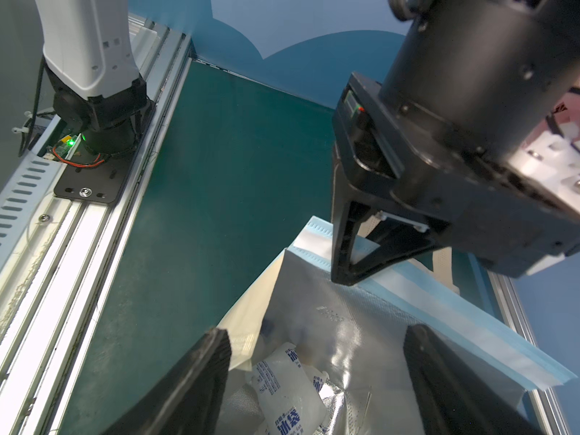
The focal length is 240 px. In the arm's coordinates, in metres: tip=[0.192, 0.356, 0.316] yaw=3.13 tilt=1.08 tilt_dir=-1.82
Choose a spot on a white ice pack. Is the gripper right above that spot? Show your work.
White ice pack: at (294, 411)
Going straight down, the gripper lands at: (221, 360)
Offset right in the picture ≈ 0.082 m
Offset up in the picture ≈ -0.045 m
Picture right, in the arm's axes = (cos(yaw), sin(yaw)) = (cos(3.13), sin(3.13)) = (-1.000, 0.012)
Picture up, in the arm's axes = (-sin(yaw), cos(yaw)) = (-0.012, -1.000)
Move = offset right × picture right + offset up × picture up = 0.082 × (-1.000, 0.012) + (-0.045) × (-0.012, -1.000) = (-0.081, 0.046) m
Target = tip + move = (0.192, 0.356) + (-0.081, 0.046) = (0.111, 0.402) m
Length of the move = √((-0.081)² + 0.046²) = 0.093 m
Lined up (within 0.02 m)? 0.093 ≥ 0.02, so no
